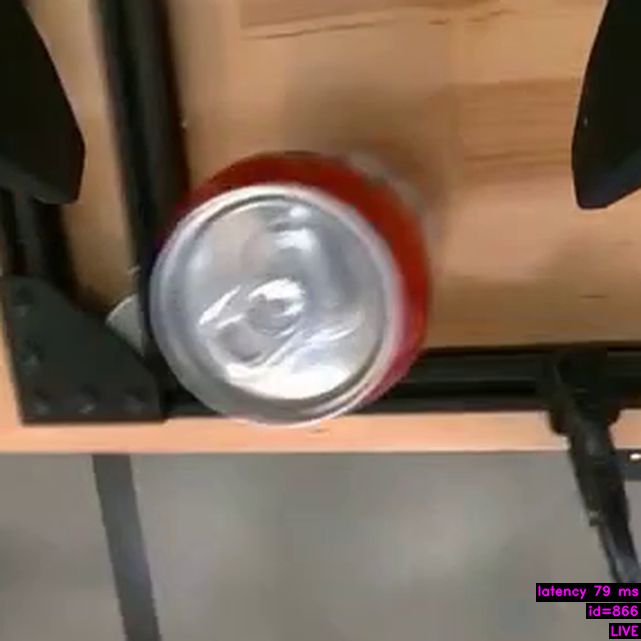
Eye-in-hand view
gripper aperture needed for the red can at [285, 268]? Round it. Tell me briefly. Around 9cm, I'd say.
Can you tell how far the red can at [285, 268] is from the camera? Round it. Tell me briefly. Maybe 22cm.
